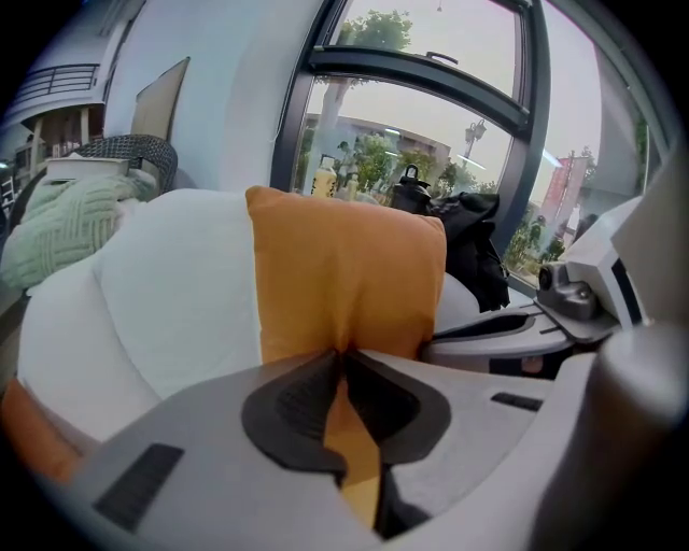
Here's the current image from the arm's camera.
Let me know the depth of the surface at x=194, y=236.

Somewhere near 15.9 centimetres.

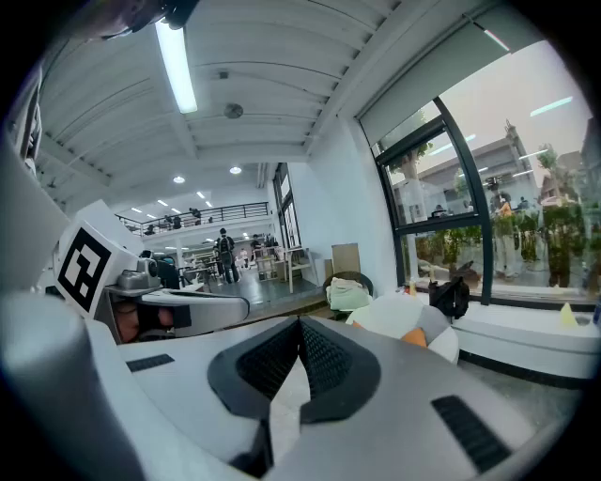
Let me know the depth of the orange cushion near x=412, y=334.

Somewhere near 76.3 centimetres.

